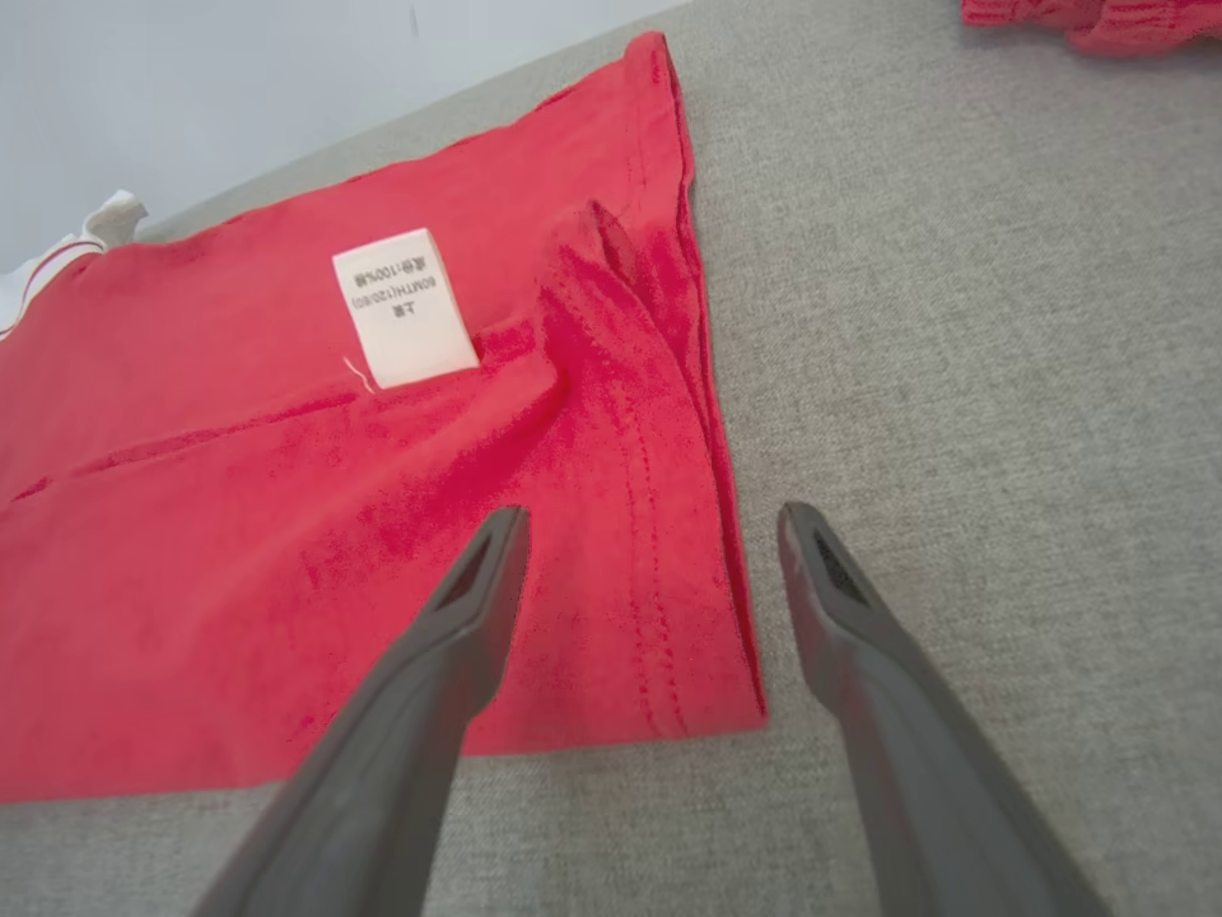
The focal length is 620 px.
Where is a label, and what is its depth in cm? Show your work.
Location: (393, 275)
Opposite edges: (379, 241), (429, 377)
Size in pixels = √((429 - 379)² + (377 - 241)²) = 145 px
Actual size ≈ 3.5 cm
Depth = focal length × actual size / size in pixels = 620 × 3.5 / 145 = 15.0 cm
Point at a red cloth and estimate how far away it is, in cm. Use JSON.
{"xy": [155, 558], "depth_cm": 17.6}
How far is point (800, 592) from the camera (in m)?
0.092
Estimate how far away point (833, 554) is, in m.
0.094
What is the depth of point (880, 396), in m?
0.129
